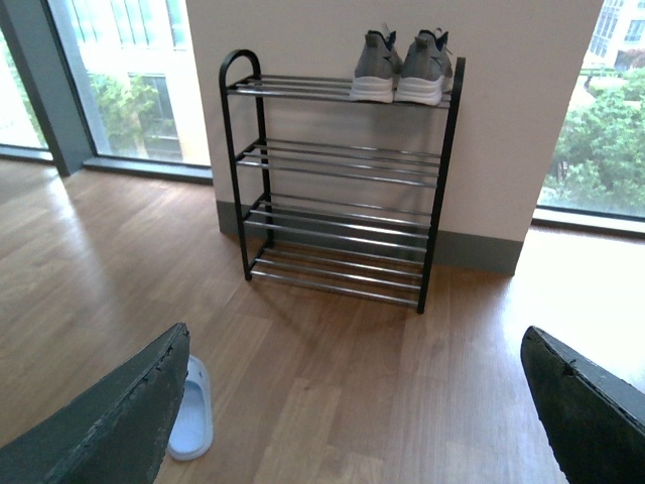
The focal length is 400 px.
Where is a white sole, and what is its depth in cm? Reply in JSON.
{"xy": [368, 88], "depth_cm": 73.3}
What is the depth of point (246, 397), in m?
0.79
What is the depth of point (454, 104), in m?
0.71
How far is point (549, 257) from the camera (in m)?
1.17
